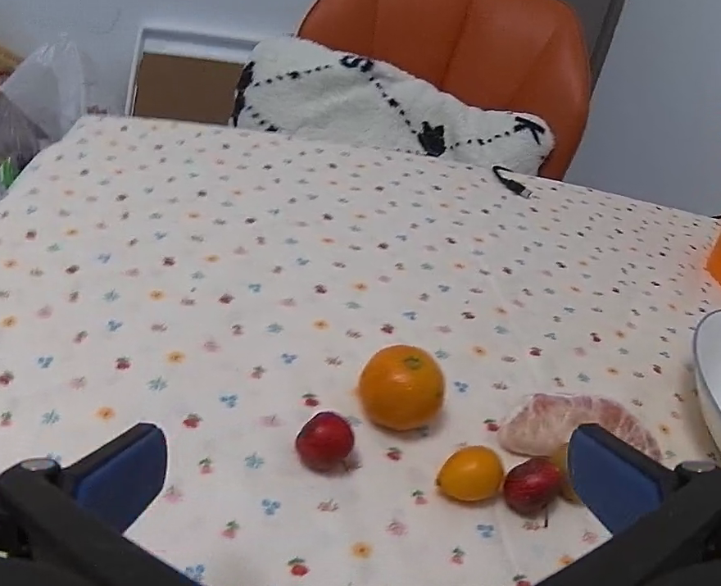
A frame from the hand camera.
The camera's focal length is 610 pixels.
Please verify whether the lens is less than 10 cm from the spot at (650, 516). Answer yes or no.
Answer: yes
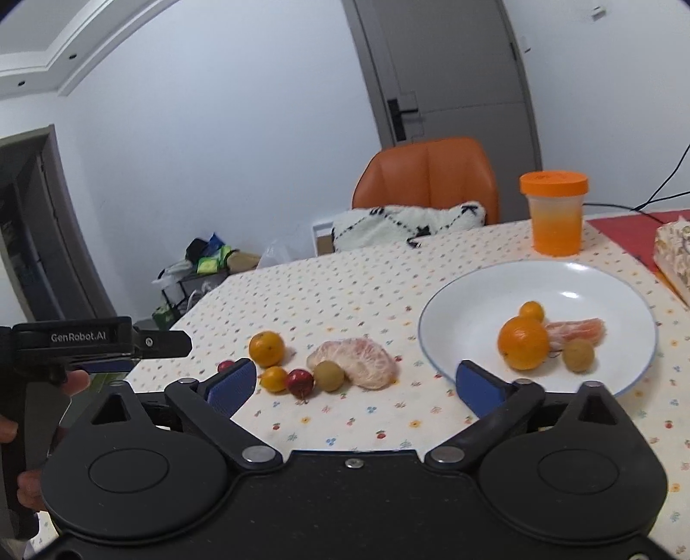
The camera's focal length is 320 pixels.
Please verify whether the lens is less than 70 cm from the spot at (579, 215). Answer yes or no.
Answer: yes
